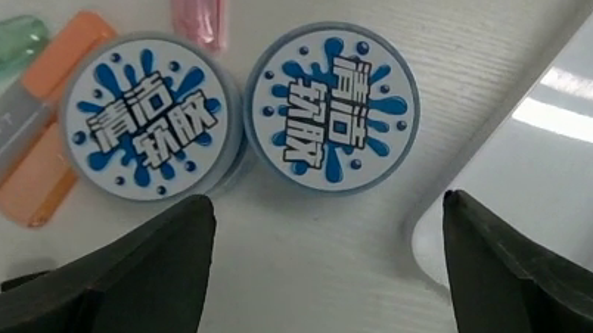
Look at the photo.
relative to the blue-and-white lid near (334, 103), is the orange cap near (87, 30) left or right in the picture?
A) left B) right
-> A)
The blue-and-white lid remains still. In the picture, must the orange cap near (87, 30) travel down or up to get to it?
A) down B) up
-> A)
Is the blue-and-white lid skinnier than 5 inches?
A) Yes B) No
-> A)
